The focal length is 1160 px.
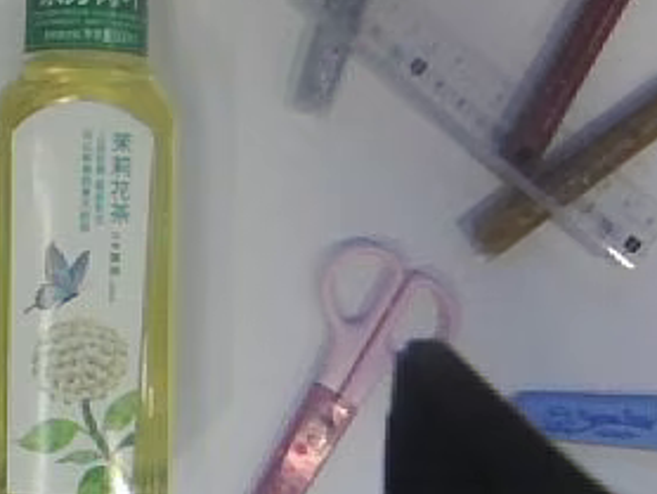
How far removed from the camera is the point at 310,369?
0.43 meters

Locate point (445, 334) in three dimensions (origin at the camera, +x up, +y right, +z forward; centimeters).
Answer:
(-3.1, 4.1, 43.7)

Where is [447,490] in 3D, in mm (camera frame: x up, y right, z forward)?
(-20, 10, 103)

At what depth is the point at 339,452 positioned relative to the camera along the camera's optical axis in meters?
0.43

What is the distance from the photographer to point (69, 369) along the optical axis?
347mm

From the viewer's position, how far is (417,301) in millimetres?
436

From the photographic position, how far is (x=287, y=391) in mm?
426

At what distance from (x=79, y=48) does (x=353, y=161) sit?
0.12 metres

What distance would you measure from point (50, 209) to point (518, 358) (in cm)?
18.8

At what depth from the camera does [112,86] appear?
35.3cm

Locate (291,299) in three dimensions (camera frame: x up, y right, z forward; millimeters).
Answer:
(-19, -13, 426)

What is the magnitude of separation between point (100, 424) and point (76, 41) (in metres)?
0.12

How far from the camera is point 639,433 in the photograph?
449mm

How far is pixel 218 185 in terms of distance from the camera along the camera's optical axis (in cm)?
41.9

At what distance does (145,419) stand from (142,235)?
0.06 metres

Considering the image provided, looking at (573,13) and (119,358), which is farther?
(573,13)

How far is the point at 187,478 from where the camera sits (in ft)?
1.37

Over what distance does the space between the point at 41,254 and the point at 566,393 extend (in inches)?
8.10

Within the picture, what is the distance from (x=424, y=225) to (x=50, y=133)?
0.15 meters
